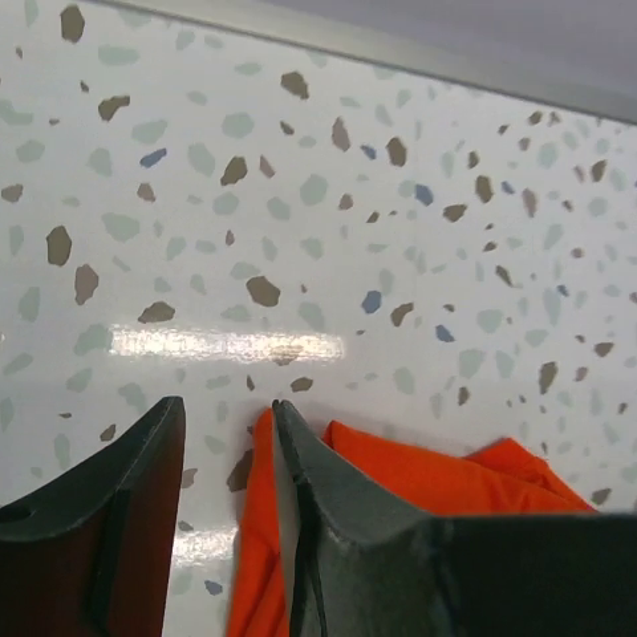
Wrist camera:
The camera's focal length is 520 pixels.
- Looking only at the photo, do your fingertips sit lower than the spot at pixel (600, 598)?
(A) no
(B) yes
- A
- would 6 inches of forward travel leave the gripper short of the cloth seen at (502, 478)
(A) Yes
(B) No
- B
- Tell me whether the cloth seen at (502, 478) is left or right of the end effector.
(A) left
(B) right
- B
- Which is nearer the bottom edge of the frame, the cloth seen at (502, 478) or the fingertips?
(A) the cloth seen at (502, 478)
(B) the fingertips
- A
